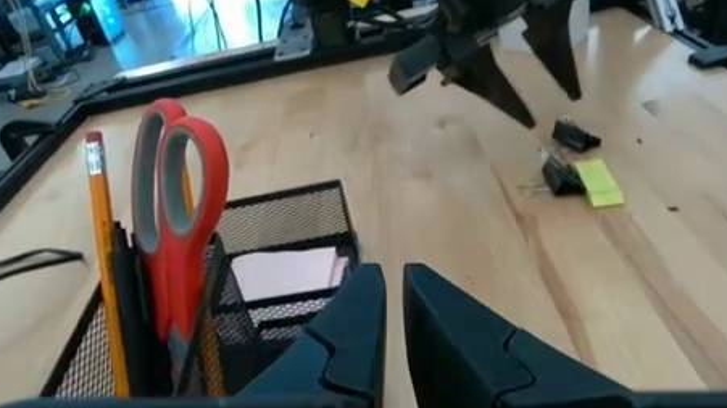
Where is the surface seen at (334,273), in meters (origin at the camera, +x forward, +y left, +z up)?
(0.320, 0.018, -0.042)

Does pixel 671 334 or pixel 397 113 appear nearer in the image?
pixel 671 334

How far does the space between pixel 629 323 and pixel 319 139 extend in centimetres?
31.6

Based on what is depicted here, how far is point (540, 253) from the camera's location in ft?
1.073

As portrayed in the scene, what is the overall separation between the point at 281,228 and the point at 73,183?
277mm

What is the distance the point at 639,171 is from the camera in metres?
0.374

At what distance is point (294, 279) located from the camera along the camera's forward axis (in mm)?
320

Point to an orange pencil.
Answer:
(107, 265)

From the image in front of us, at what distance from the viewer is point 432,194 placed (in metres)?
0.399

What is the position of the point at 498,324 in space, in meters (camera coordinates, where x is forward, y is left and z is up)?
(0.076, -0.019, -0.017)

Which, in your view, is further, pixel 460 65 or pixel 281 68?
pixel 281 68

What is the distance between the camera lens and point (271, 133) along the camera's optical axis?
0.539 m

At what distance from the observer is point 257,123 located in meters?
0.564

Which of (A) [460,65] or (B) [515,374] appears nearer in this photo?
(B) [515,374]

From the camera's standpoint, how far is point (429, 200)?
0.392 meters

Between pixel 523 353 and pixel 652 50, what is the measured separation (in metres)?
0.555

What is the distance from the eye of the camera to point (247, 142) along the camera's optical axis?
1.731ft

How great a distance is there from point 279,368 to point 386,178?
0.367m
